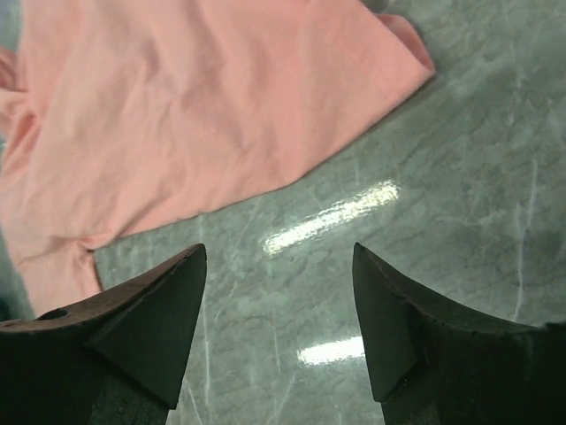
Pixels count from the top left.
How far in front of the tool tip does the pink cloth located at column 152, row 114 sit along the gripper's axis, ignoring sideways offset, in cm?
about 18.9 cm
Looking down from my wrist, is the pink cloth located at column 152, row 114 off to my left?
yep
